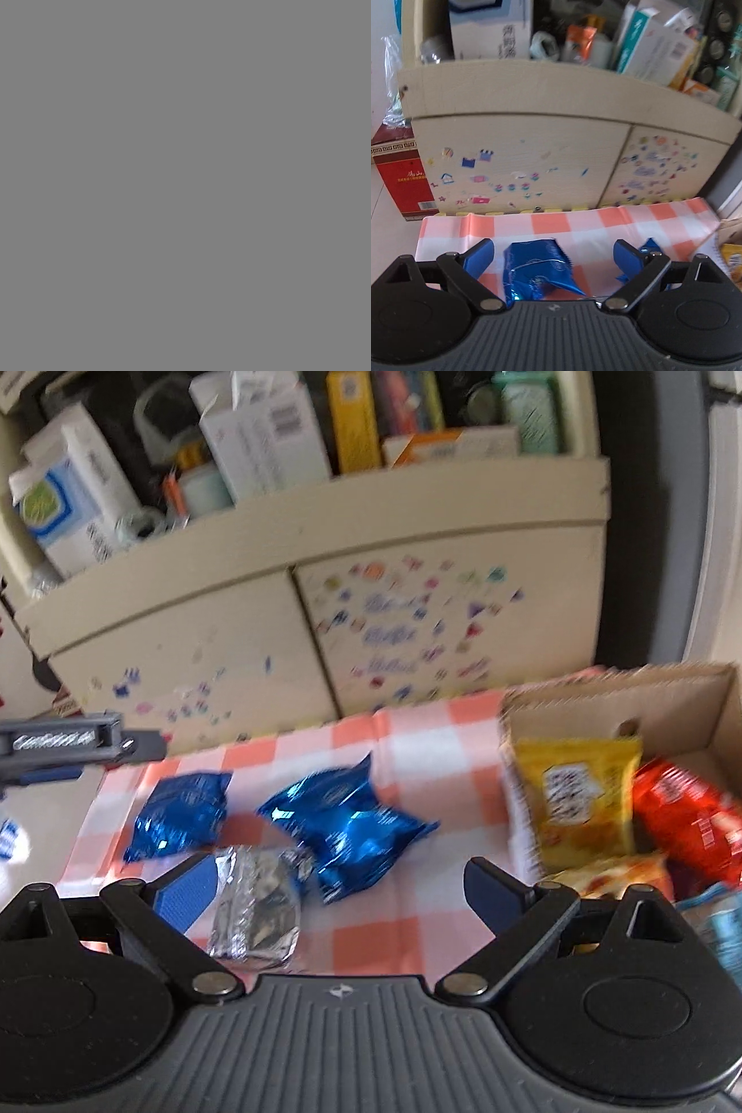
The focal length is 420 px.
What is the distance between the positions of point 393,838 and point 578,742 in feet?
0.41

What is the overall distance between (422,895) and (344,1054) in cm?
22.0

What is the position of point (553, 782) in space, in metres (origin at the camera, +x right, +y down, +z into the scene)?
(0.098, 0.021, 0.213)

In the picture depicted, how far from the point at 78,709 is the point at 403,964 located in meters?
0.63

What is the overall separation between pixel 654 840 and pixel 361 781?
0.19 meters

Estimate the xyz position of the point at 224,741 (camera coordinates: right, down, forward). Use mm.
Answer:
(-151, -1, 422)

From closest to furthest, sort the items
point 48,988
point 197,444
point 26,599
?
point 48,988, point 197,444, point 26,599

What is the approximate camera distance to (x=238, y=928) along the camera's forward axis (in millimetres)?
225

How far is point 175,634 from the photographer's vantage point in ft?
1.09

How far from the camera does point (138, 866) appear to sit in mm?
308

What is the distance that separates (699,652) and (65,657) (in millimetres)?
603

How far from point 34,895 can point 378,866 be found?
20.7cm

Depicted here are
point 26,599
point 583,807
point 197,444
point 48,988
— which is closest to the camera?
point 48,988

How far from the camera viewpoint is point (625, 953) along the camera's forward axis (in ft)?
0.19

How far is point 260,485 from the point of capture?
0.27 meters

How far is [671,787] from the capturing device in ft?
0.66

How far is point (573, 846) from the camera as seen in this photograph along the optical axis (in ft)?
0.71

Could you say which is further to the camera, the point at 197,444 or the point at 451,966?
the point at 197,444

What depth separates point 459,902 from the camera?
0.24 m

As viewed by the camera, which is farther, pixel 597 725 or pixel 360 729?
pixel 360 729

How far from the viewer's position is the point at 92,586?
0.946 feet

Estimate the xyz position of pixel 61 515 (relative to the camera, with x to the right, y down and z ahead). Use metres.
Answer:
(-0.263, -0.203, 0.256)
